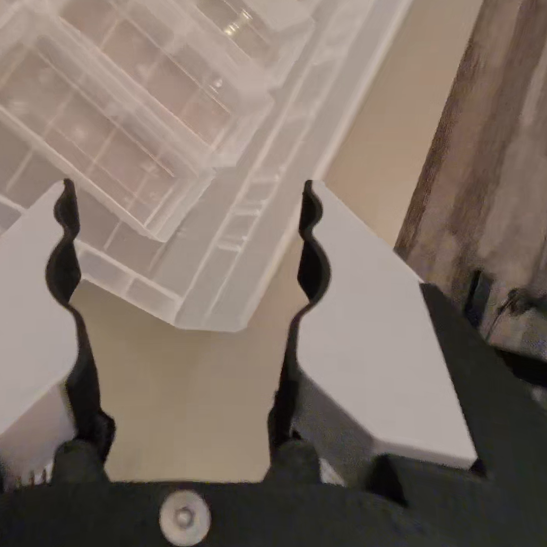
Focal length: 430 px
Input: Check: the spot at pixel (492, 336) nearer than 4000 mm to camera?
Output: Yes
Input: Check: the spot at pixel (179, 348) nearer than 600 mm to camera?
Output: Yes
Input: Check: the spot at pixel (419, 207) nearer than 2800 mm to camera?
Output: Yes
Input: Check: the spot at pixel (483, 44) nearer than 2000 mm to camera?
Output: Yes
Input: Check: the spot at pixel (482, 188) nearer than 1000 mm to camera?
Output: No
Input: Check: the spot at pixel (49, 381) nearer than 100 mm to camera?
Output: Yes
